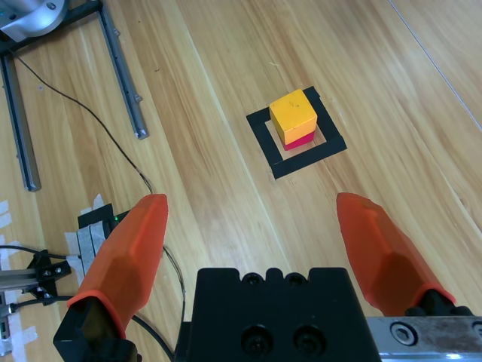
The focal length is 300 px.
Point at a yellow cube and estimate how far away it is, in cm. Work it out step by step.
Position in the image: (294, 116)
Edge pixels: (283, 96), (303, 135)
Size in the image = √((303 - 283)² + (135 - 96)²) = 44 px
Real size ≈ 5.1 cm
Depth = focal length · real size / size in the image = 300 · 5.1 / 44 = 34.8 cm
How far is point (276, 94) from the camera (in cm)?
41.8
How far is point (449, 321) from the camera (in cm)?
7.5
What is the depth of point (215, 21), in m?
0.464
